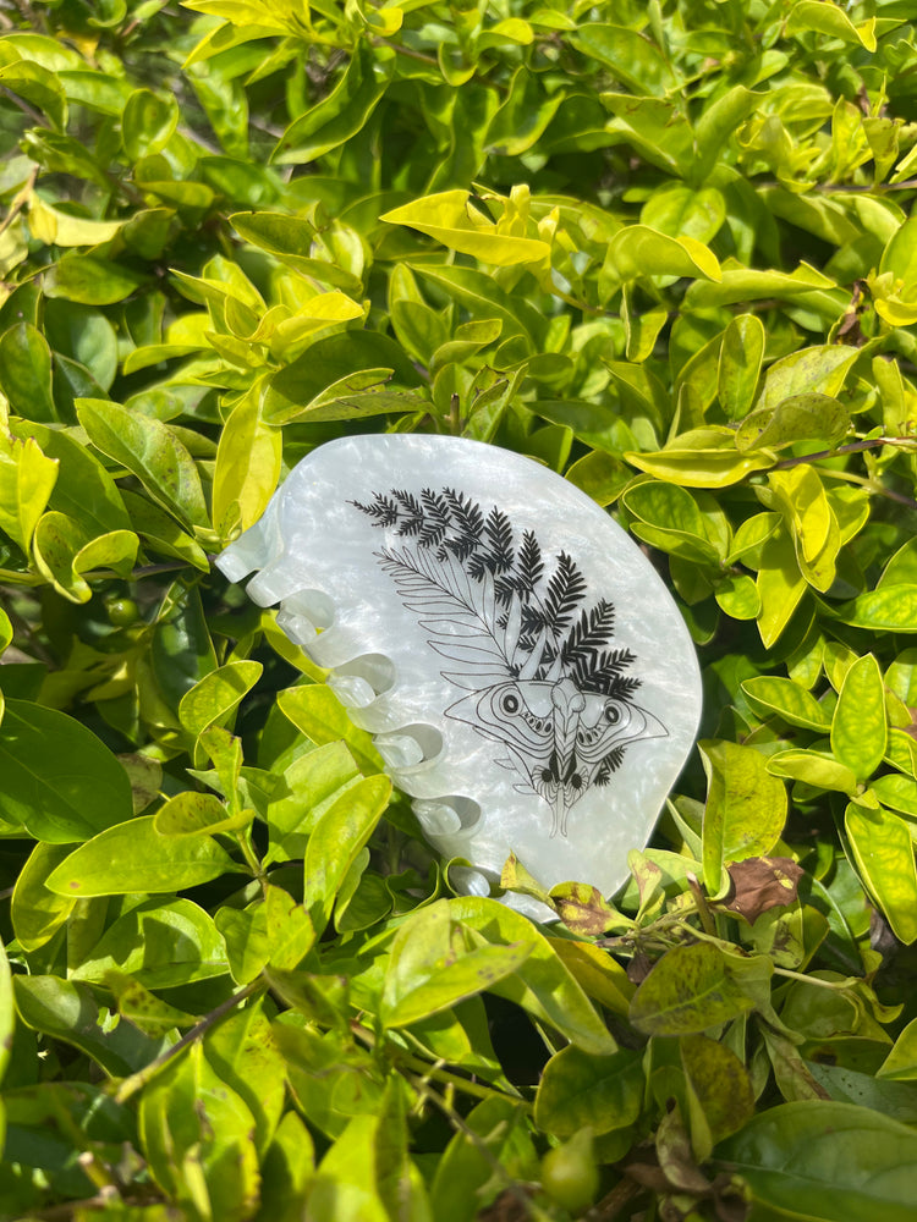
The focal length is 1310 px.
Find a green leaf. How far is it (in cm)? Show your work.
Pixel: (139, 862)
Endpoints: (51, 874), (228, 854)
Apparent size = √((228 - 51)² + (874 - 854)²) = 178 px
Physical size ≈ 3.4 cm
Distance from the camera = focal length × physical size / apparent size = 1310 × 3.4 / 178 = 25.0 cm
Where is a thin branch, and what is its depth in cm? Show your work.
Pixel: (185, 1041)
Endpoints: (115, 1099), (262, 980)
Apparent size = √((262 - 115)² + (1099 - 980)²) = 189 px
Physical size ≈ 3.2 cm
Distance from the camera = focal length × physical size / apparent size = 1310 × 3.2 / 189 = 22.2 cm
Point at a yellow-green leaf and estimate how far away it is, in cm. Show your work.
Pixel: (467, 230)
Endpoints: (394, 208), (548, 258)
Apparent size = √((548 - 394)² + (258 - 208)²) = 162 px
Physical size ≈ 3.5 cm
Distance from the camera = focal length × physical size / apparent size = 1310 × 3.5 / 162 = 28.3 cm
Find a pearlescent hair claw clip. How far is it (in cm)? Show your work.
Pixel: (486, 644)
Endpoints: (309, 457), (651, 827)
Apparent size = √((651 - 309)² + (827 - 457)²) = 504 px
Physical size ≈ 10.0 cm
Distance from the camera = focal length × physical size / apparent size = 1310 × 10.0 / 504 = 26.0 cm
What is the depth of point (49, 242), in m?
0.326
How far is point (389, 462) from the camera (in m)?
0.259
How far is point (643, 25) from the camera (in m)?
0.340
